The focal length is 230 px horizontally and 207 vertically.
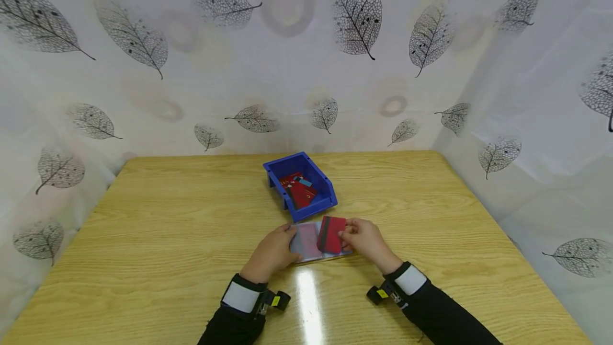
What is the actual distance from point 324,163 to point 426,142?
0.345 m

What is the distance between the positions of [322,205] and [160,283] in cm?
37.1

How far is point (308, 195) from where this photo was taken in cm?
59.8

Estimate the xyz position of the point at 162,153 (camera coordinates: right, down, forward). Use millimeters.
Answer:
(-438, -63, 685)

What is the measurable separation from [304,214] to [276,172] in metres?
0.180

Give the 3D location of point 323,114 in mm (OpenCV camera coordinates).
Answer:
(44, -174, 610)

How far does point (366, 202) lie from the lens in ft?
1.955

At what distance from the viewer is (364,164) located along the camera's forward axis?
701mm

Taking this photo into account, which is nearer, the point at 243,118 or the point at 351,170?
the point at 243,118

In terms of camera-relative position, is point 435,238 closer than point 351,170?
Yes

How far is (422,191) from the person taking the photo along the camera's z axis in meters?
0.637

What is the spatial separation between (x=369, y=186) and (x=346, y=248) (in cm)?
22.5

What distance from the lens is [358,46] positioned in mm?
479

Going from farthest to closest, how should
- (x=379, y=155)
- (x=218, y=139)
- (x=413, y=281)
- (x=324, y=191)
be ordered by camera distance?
1. (x=379, y=155)
2. (x=218, y=139)
3. (x=324, y=191)
4. (x=413, y=281)

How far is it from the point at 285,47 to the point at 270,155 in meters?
0.356

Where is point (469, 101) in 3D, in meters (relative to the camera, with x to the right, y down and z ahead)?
(0.438, -0.212, 0.609)

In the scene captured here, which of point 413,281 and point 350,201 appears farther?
point 350,201

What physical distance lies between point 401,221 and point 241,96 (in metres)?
0.517

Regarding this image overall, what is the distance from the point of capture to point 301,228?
51.6 centimetres

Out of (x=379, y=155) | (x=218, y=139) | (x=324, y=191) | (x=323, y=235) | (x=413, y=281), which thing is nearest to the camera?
(x=413, y=281)

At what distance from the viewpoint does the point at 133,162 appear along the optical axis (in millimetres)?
675

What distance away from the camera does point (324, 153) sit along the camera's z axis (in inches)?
28.82

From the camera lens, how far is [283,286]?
1.454 ft
